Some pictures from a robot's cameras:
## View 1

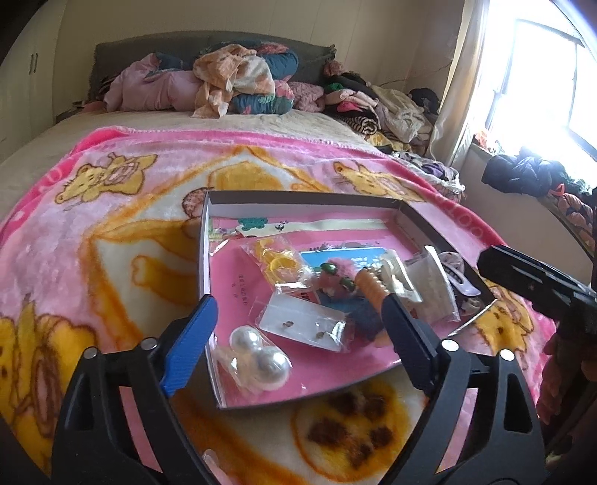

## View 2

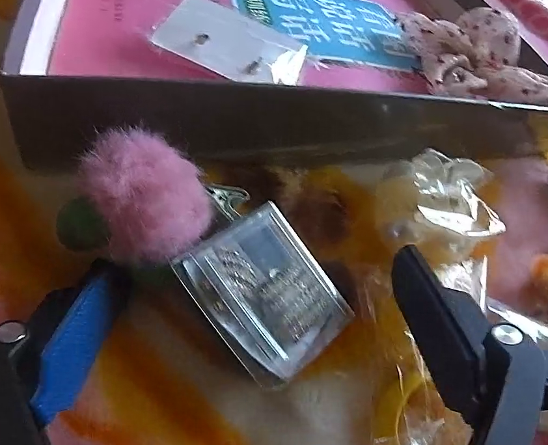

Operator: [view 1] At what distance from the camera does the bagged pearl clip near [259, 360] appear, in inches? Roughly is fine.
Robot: In camera coordinates, the bagged pearl clip near [259, 360] has a depth of 5 inches.
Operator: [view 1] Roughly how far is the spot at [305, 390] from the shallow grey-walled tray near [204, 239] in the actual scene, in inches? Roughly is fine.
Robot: Straight-line distance, the spot at [305, 390] to the shallow grey-walled tray near [204, 239]: 6 inches.
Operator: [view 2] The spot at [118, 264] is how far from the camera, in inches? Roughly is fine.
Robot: The spot at [118, 264] appears at a camera distance of 4 inches.
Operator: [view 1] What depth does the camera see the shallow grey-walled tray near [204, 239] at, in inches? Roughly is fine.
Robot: The camera sees the shallow grey-walled tray near [204, 239] at a depth of 8 inches.
